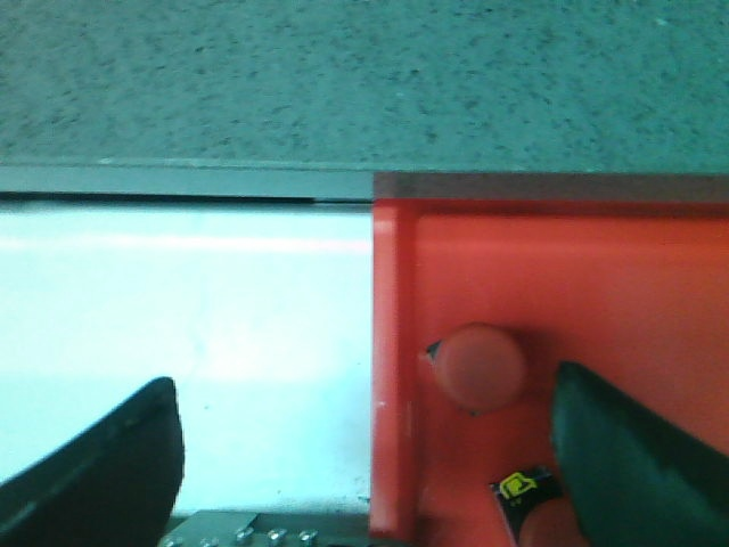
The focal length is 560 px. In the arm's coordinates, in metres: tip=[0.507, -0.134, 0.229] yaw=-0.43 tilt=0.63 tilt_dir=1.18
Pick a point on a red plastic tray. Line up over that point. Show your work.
Red plastic tray: at (616, 290)
Going straight down, the gripper lands at: (385, 415)
Error right in the image ≈ 0.129 m
Error up in the image ≈ 0.064 m
Image right, in the arm's axes = (cos(yaw), sin(yaw)) = (cos(-0.43), sin(-0.43)) = (0.909, -0.417)
Image up, in the arm's axes = (-sin(yaw), cos(yaw)) = (0.417, 0.909)
Move = error right * image right + error up * image up = 0.129 * (0.909, -0.417) + 0.064 * (0.417, 0.909) = (0.144, 0.004) m
Target = tip + move = (0.507, -0.134) + (0.144, 0.004) = (0.651, -0.130) m
Length of the move = sqrt(0.144^2 + 0.004^2) = 0.144 m
Already lined up (within 0.02 m)? 0.144 >= 0.02, so no
